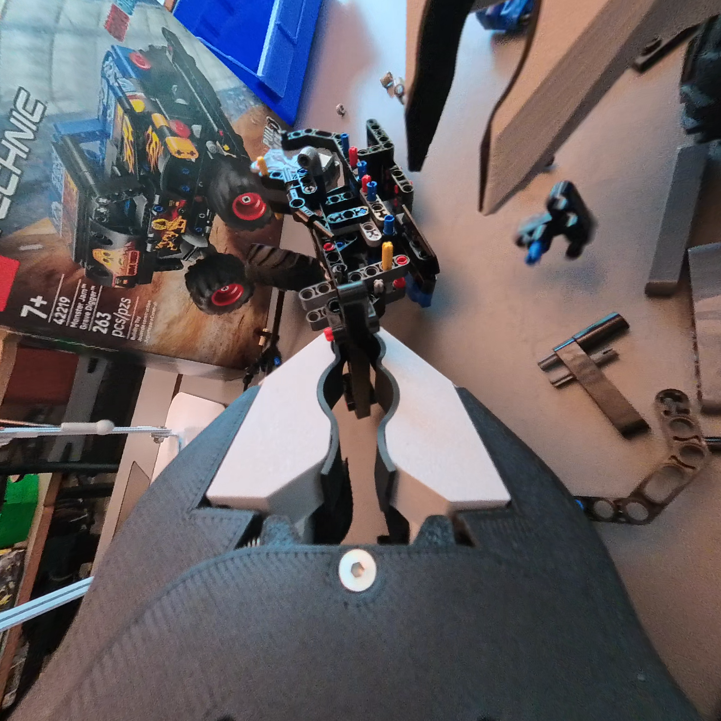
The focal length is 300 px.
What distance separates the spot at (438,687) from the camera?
around 3.8 centimeters
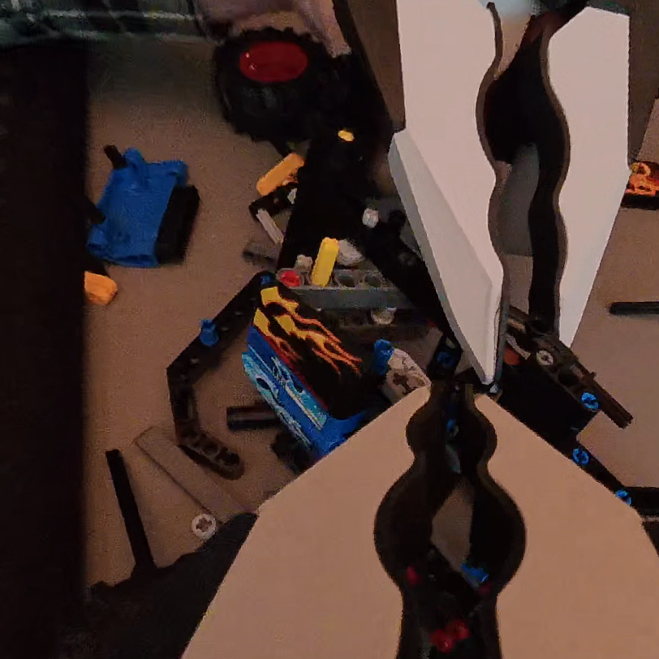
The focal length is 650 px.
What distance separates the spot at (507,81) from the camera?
around 21.0 centimeters
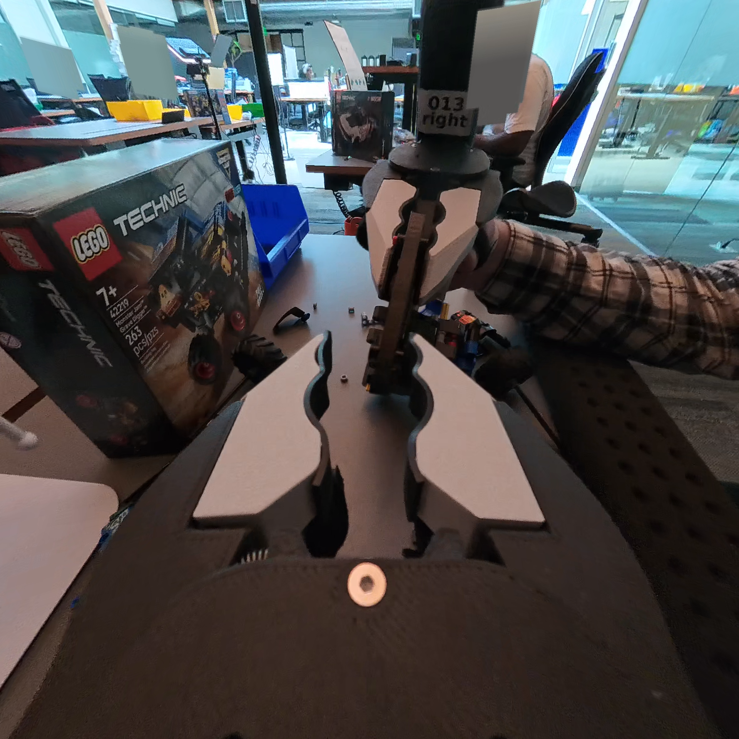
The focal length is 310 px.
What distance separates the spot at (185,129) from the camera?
around 222.8 centimeters
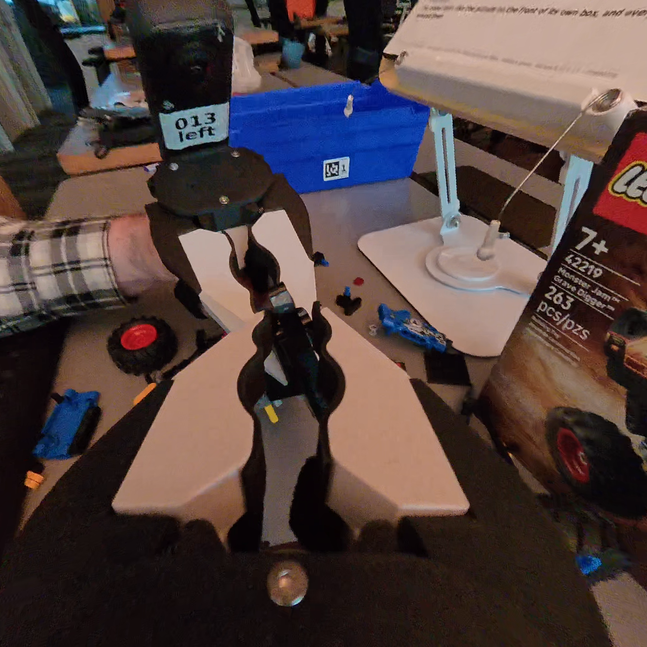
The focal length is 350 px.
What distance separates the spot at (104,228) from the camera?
around 27.5 centimeters
